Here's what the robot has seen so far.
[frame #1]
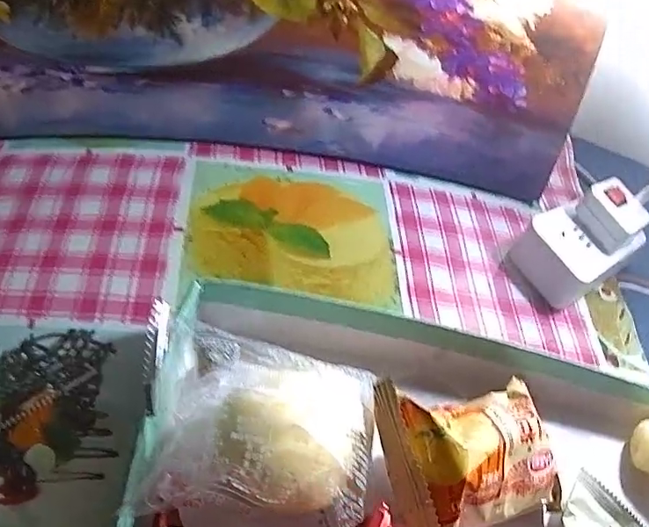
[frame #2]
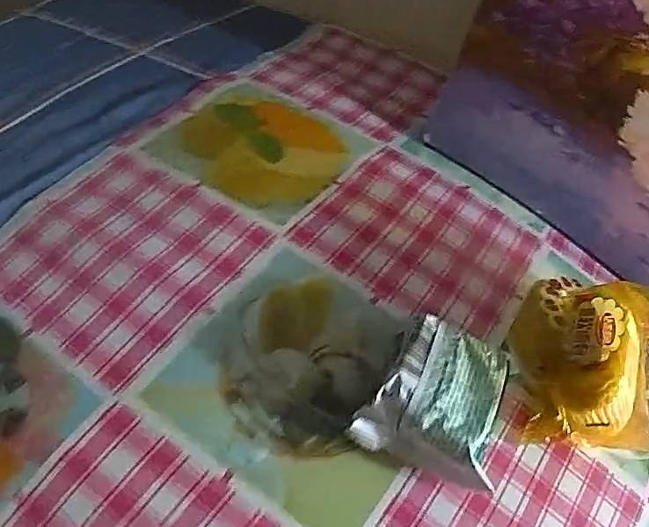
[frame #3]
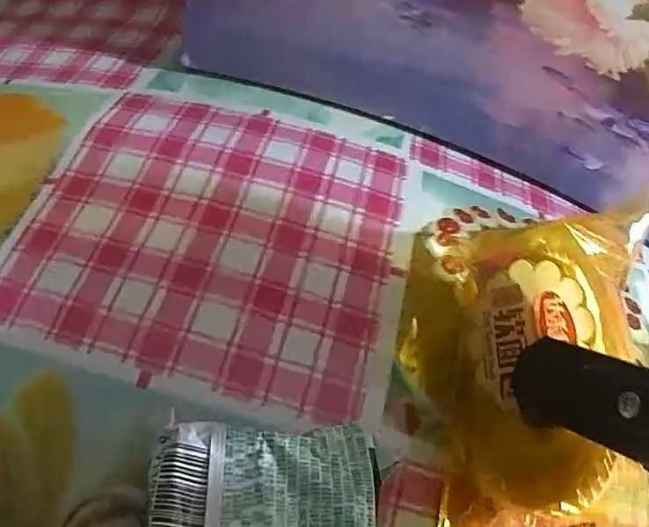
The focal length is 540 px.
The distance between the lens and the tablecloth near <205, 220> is 0.18 metres.
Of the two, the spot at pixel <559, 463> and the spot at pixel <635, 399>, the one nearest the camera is the spot at pixel <635, 399>.
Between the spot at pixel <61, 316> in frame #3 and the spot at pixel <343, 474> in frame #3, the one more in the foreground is the spot at pixel <343, 474> in frame #3.
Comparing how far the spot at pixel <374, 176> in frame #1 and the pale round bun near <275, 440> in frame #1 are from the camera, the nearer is the pale round bun near <275, 440> in frame #1.
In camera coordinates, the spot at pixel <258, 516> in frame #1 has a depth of 0.17 metres.
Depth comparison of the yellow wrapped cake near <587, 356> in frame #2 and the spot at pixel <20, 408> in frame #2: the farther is the yellow wrapped cake near <587, 356> in frame #2.
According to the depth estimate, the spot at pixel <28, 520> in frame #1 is 0.17 metres from the camera.
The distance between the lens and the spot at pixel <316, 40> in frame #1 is 0.30 metres.
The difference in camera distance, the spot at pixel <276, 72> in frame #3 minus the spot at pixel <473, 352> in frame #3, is 0.08 metres.
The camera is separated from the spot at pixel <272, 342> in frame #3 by 0.16 metres.
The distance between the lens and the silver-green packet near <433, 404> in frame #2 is 0.22 metres.
